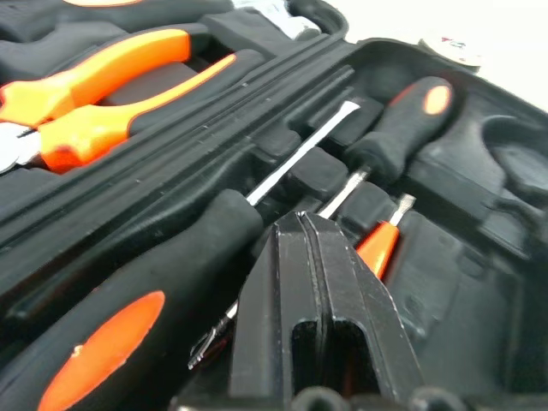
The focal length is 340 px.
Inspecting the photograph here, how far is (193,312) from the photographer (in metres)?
0.09

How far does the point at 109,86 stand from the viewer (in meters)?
0.13

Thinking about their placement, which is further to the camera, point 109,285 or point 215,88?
point 215,88

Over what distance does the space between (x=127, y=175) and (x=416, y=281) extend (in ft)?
0.30

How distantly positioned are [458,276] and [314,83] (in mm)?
100

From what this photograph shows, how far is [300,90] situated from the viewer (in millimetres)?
146

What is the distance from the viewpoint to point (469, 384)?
10.2cm

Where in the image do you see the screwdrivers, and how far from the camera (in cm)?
[296, 159], 12.7 cm

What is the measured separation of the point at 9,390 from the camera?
6.3 cm

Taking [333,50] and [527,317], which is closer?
[527,317]

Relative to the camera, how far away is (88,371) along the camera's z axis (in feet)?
0.22

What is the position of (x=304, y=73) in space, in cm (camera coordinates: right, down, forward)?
(1.4, -6.1, 15.3)

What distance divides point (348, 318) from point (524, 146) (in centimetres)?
16.3

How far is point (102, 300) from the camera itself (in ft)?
0.25

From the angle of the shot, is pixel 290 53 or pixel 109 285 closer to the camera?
pixel 109 285

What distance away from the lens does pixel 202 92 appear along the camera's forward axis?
0.13 m

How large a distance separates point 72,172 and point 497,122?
0.615 feet

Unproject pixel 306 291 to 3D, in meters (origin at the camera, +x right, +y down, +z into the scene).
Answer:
(0.006, 0.016, 0.063)
